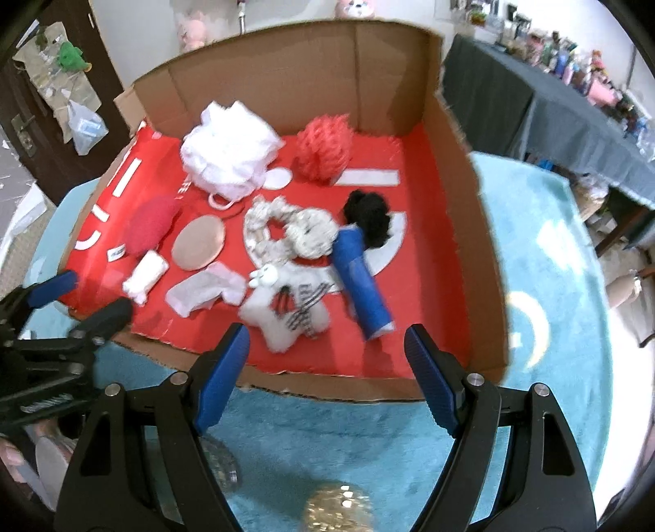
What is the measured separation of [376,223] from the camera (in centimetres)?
17.3

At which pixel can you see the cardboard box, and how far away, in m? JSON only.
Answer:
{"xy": [286, 77], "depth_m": 0.209}

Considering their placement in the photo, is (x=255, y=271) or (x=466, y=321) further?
(x=255, y=271)

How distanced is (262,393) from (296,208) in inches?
5.41

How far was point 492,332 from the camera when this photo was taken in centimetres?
9.6

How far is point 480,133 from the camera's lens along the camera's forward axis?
64.6 centimetres

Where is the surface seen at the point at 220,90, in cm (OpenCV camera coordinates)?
(-11.9, -19.3, 22.0)

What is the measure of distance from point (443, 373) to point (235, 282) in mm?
150

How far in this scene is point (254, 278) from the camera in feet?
0.57

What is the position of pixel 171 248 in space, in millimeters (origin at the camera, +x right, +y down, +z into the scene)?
(-147, -12, 210)

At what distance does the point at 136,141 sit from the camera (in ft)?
0.76

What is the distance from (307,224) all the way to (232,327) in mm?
90

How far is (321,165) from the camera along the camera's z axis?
20.5 centimetres

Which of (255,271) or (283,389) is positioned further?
(255,271)

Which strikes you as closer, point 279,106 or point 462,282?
point 462,282

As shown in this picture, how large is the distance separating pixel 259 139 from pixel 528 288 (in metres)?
0.28

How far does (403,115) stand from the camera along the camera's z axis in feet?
0.76

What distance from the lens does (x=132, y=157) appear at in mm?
233
